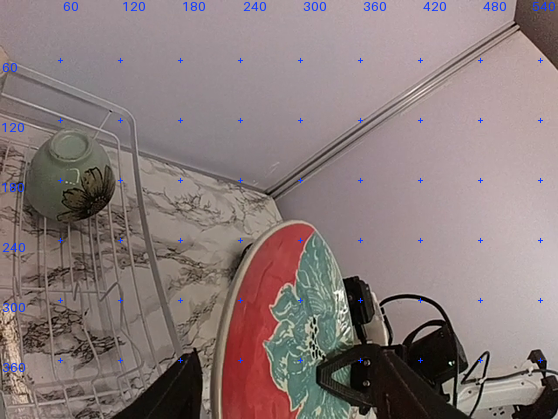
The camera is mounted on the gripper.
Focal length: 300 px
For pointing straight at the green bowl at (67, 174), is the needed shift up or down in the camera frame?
up
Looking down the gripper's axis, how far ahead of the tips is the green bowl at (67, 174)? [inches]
7.1
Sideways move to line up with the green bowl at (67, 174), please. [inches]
8.9 to the left
